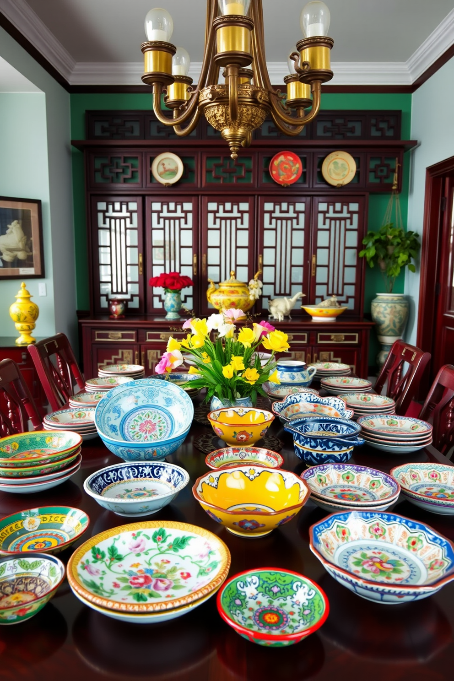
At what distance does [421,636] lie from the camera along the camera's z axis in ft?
2.28

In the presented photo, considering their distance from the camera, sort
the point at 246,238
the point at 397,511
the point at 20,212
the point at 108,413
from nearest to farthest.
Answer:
the point at 397,511, the point at 108,413, the point at 20,212, the point at 246,238

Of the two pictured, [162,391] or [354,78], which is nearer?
[162,391]

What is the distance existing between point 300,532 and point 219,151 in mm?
3542

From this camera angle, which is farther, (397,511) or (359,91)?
(359,91)

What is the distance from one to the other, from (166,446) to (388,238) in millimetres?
3255

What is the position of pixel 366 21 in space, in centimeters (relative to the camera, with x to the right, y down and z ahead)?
(94, -214, 324)

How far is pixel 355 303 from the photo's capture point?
4.13m

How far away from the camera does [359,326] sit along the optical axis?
12.5 ft

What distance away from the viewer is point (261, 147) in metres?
3.90

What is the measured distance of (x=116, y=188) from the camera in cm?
401

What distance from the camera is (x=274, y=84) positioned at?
404 cm

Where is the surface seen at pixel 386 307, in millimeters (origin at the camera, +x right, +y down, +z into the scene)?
(1318, -270, 3969)

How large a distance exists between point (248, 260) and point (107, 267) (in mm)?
1237

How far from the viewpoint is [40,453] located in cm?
129

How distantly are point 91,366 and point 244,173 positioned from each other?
2036mm

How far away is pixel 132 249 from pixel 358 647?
3.85 m

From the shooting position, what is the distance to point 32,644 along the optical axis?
0.68 meters

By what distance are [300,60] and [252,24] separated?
0.38 m

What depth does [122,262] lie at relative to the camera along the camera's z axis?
13.8 feet

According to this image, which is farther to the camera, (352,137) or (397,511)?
(352,137)

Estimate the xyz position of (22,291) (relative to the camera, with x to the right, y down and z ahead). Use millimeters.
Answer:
(-1411, -337, 3326)

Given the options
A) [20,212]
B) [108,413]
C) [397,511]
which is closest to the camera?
[397,511]
